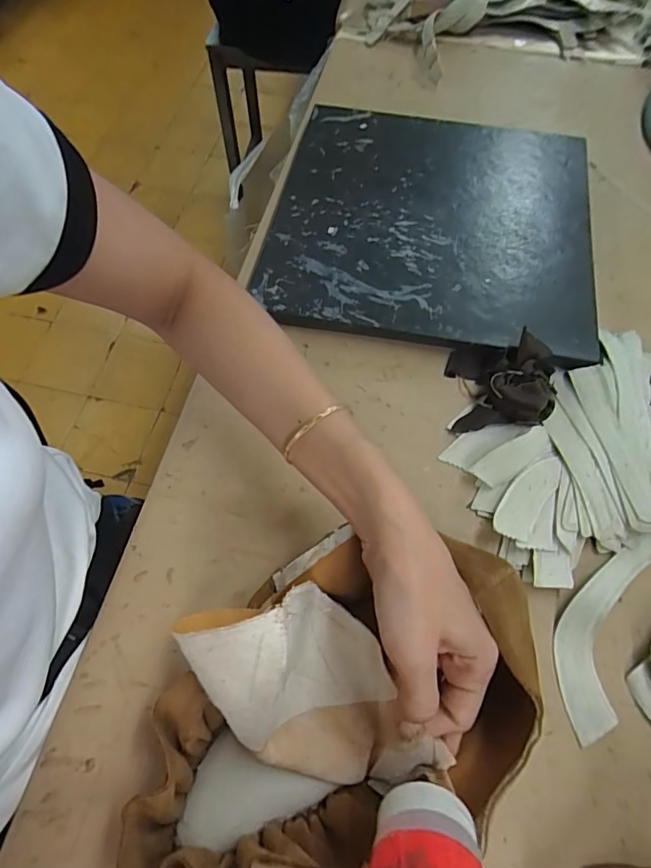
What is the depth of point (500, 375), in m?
0.376
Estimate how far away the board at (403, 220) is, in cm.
48.6
